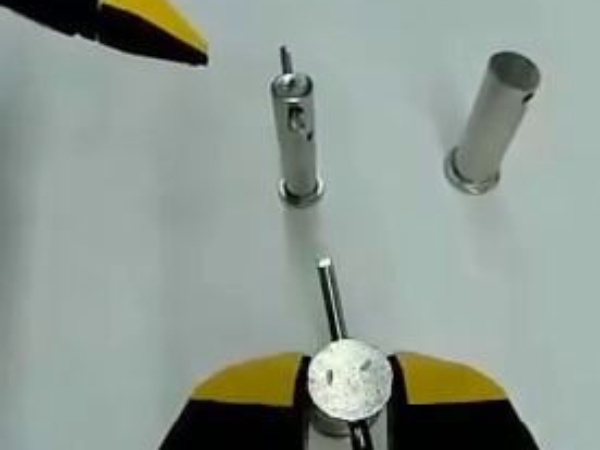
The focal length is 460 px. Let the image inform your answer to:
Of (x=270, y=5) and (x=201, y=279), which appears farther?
(x=270, y=5)

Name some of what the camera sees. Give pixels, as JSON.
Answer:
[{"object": "thin cotter pin", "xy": [329, 294]}]

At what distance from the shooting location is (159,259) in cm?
18.5

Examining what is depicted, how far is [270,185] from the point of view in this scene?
0.199m

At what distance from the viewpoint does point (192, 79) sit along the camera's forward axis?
0.761 ft

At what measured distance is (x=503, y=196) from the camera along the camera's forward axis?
191mm

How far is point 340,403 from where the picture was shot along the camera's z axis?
0.100 m

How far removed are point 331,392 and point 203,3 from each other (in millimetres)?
252

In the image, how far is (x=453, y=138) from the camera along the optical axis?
20.7cm

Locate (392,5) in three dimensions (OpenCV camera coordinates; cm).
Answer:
(5.6, -13.3, 25.5)

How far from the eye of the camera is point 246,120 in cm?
21.7

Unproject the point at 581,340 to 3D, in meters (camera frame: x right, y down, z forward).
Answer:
(0.112, 0.051, 0.158)

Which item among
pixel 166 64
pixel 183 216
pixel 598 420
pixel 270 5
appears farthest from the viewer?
pixel 270 5

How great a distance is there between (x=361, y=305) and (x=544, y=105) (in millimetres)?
146

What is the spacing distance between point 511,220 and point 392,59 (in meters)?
0.108

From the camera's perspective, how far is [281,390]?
0.316 feet

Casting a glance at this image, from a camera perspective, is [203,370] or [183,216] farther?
[183,216]

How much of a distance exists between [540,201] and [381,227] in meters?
0.075
